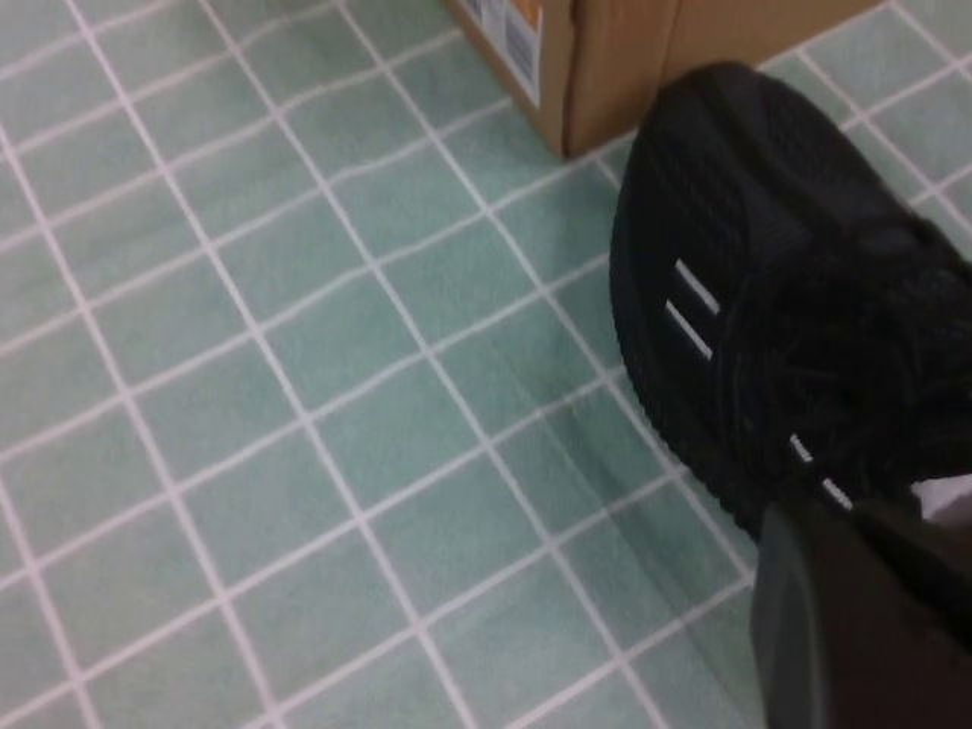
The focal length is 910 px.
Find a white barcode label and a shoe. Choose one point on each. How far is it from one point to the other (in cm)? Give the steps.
White barcode label: pixel (511, 23), depth ≈ 31.7 cm
Shoe: pixel (792, 307), depth ≈ 24.9 cm
Difference in the image plane ≈ 12.7 cm
Depth difference = 31.7 − 24.9 = 6.8 cm
Distance = √(difference in the image plane² + depth difference²) = √(12.7² + 6.8²) = 14.4 cm
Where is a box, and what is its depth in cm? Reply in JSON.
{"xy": [585, 64], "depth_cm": 29.9}
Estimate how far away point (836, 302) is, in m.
0.241
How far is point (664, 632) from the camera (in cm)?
27.6
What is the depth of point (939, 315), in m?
0.228
